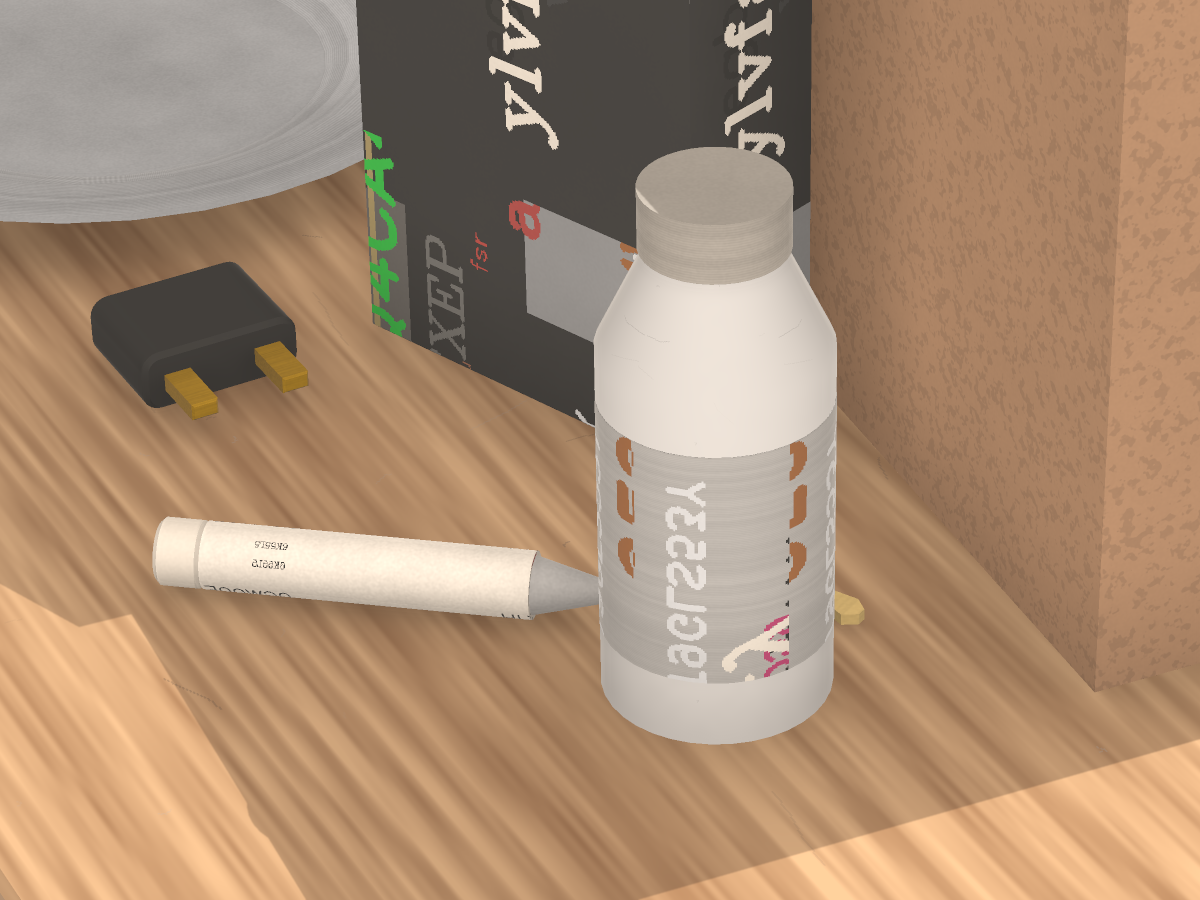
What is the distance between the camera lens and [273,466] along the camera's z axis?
3.323 feet

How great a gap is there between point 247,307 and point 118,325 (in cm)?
2.9

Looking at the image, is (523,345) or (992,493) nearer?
(992,493)

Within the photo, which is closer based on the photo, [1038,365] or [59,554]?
[1038,365]

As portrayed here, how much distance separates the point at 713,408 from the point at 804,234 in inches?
5.18

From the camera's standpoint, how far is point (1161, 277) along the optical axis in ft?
2.92

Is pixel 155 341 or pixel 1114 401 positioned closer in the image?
pixel 1114 401

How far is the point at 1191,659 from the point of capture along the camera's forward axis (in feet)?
3.10

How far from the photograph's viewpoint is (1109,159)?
0.88 metres

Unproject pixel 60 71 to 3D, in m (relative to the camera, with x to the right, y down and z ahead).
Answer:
(-0.135, -0.094, 1.158)

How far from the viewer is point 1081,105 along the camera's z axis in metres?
0.88

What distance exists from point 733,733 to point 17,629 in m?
0.15

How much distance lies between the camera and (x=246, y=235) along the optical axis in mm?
1097

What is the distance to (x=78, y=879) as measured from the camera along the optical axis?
0.89m

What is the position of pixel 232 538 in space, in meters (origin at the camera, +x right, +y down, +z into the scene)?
(-0.076, 0.018, 0.965)

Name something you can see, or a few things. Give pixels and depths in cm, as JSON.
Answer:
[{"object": "charger", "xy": [197, 338], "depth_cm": 103.1}]

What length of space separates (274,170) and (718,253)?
0.25m

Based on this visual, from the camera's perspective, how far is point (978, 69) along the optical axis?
0.92m
